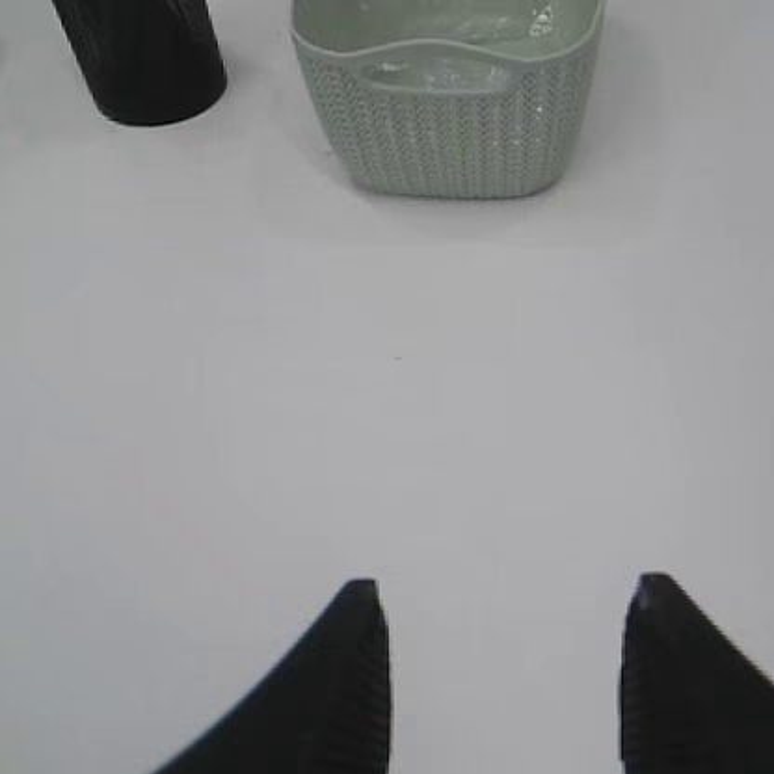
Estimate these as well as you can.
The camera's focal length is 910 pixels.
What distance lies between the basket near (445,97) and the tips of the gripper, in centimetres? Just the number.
35.4
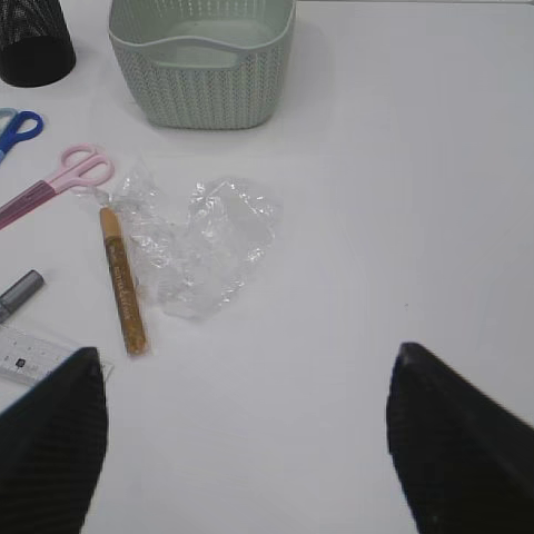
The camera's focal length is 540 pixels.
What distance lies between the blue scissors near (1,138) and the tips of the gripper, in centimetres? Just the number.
44.6
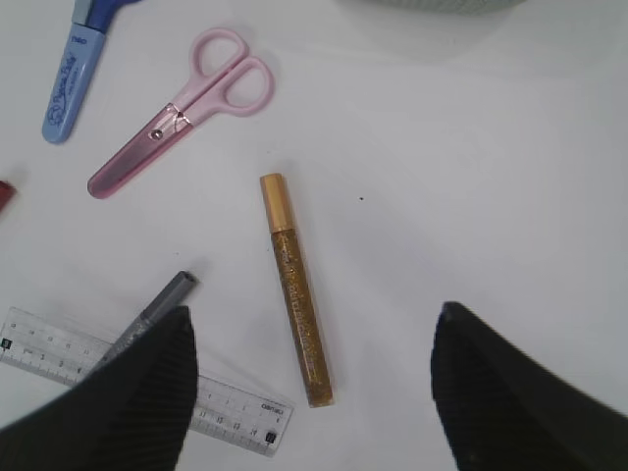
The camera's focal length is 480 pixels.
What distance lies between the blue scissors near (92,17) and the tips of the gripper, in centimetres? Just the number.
24.1
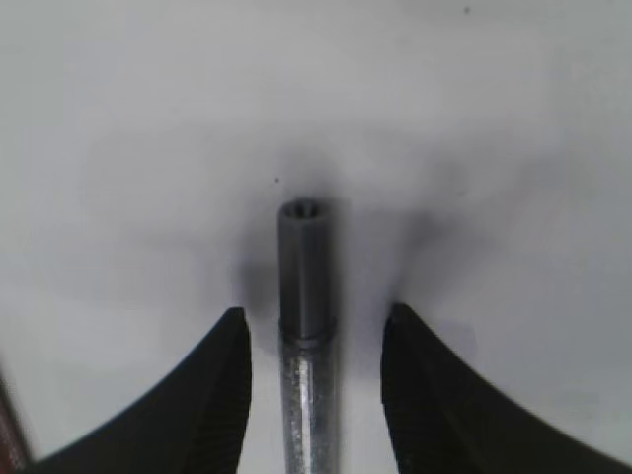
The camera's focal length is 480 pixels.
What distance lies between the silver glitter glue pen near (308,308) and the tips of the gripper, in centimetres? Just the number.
1.3
